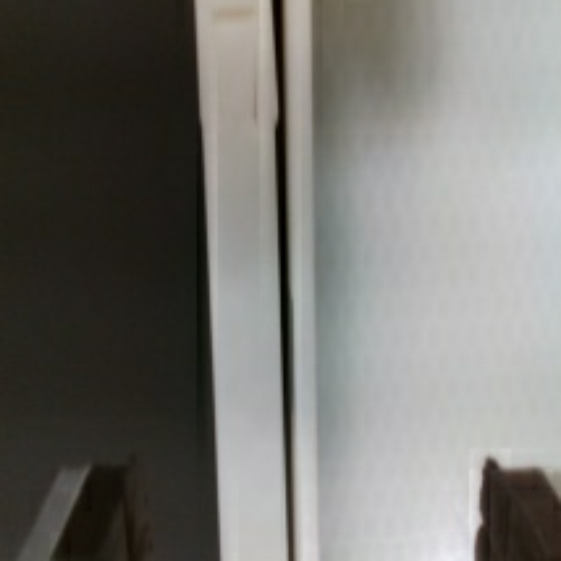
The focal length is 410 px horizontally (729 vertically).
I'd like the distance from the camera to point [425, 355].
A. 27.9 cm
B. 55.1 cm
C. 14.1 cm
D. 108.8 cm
C.
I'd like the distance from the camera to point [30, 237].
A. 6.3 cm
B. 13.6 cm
B.
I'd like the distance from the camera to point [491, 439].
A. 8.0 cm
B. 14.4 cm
B.
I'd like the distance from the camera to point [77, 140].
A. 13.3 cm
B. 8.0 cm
A.
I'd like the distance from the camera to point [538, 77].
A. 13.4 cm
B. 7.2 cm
A.
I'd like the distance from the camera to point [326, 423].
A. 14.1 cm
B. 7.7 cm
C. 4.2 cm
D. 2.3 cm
A.
